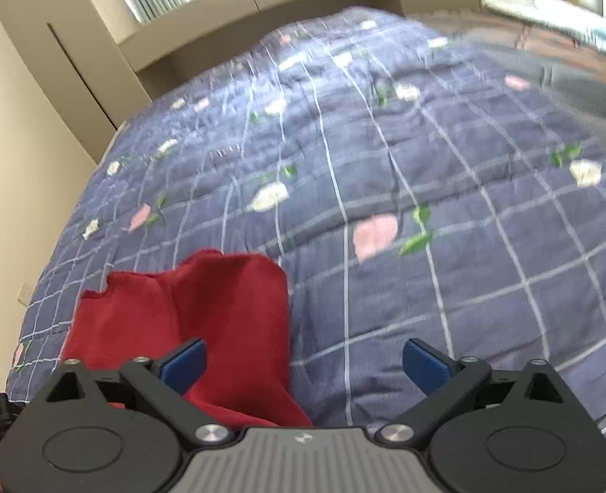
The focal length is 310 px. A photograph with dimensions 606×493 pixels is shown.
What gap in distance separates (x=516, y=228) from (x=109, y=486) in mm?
277

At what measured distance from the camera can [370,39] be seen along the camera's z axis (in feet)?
2.003

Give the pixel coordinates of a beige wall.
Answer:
(12, 181)

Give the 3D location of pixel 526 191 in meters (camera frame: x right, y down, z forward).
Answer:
(0.200, -0.052, 0.231)

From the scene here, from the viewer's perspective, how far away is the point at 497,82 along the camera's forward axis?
1.156ft

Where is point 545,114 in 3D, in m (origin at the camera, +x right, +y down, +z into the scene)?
(0.299, -0.170, 0.283)

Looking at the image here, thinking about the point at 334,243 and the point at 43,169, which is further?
the point at 43,169

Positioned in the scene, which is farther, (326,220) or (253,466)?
(326,220)

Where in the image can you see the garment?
(216,318)

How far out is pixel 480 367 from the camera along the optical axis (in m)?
0.078

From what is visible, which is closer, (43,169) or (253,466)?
(253,466)

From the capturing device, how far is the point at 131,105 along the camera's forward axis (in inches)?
54.26

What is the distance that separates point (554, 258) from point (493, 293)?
0.211ft

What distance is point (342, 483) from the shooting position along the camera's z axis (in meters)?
0.041

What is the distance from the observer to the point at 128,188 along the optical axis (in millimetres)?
533

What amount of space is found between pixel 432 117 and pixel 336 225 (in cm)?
19.8

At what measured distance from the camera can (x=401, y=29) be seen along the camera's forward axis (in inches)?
23.47

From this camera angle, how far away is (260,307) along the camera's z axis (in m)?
0.199

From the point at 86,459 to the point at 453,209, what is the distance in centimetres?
27.9
